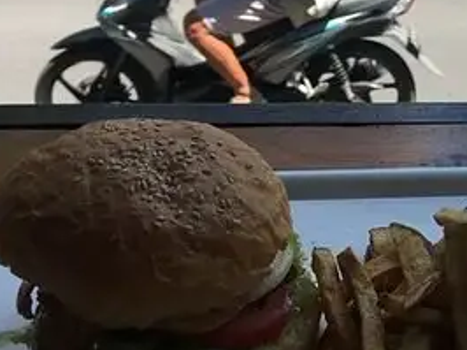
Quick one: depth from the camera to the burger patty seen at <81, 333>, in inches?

~23 in

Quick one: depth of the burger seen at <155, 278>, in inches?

~22 in

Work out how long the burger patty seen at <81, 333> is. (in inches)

~4 in

